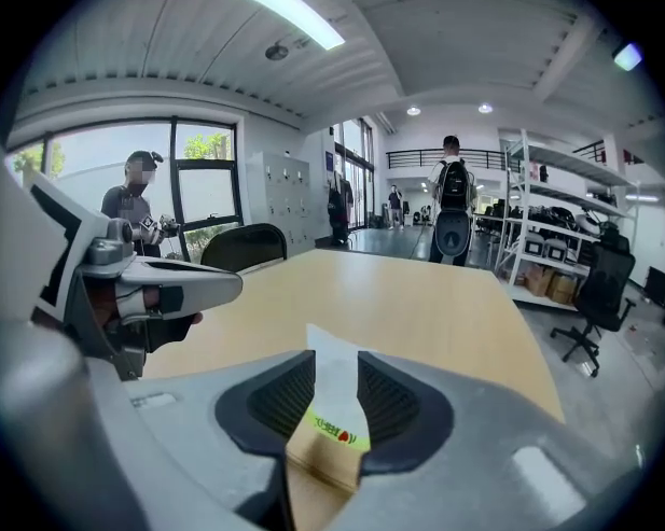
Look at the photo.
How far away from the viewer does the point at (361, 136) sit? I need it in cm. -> About 446.3 cm.
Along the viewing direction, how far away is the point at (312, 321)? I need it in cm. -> About 37.4 cm.
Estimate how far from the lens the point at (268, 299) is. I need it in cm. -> About 47.8 cm.
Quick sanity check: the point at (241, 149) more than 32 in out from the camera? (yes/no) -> Yes.
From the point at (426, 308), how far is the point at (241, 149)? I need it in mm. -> About 2700 mm.
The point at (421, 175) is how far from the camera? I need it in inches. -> About 175.4 in.
